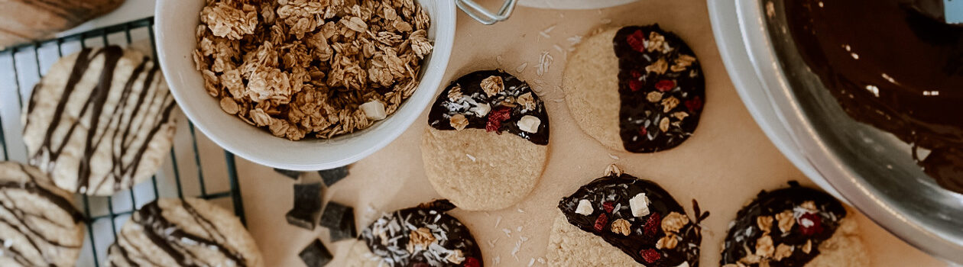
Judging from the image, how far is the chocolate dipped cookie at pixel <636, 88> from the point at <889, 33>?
Approximately 4 inches.

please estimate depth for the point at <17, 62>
I'd say 16 inches.

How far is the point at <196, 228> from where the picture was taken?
About 15 inches from the camera.

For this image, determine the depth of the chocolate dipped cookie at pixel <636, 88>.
About 14 inches.

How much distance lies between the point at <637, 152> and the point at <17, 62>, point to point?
I get 12 inches.

